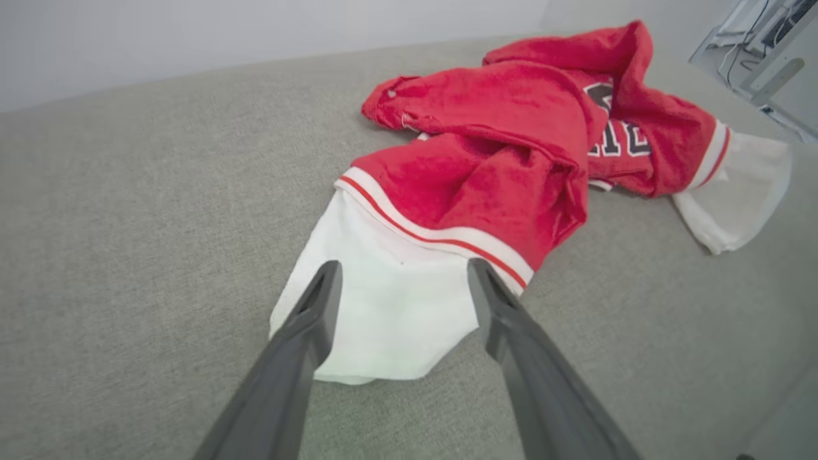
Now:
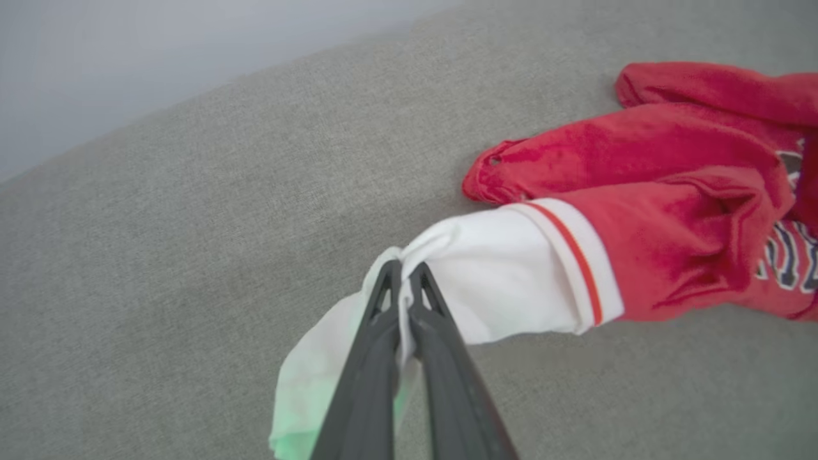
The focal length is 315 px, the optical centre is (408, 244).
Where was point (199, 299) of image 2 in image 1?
[120, 162]
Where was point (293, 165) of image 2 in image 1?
[230, 96]
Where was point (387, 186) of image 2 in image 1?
[301, 108]
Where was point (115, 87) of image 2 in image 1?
[106, 81]
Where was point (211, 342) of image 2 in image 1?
[118, 188]
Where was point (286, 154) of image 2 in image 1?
[227, 91]
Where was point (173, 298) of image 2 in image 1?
[98, 161]
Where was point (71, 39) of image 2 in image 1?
[83, 32]
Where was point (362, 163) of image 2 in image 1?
[285, 96]
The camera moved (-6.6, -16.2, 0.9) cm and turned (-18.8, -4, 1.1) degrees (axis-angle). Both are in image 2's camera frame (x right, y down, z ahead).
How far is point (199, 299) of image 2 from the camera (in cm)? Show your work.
Same point in image 1: (120, 162)
Lens distortion: too large to triangulate
Estimated depth: about 19.7 cm
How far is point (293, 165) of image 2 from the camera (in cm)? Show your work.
Same point in image 1: (230, 96)
Lens distortion: small
With the camera's turn undone = (230, 96) rotated by (18.8, 4, -1.1) degrees = (214, -44)
Parallax in y = -44 - 165 = -209 px
Pixels from centre = -44 - 244 = -288 px
Depth = (focal length * move down - pixels from centre * move ahead) / parallax = (315 * (-16.2) - (-288) * 0.9) / (-209) = (-5103 - (-259.2)) / (-209) = -4843.8 / (-209) = 23.2 cm
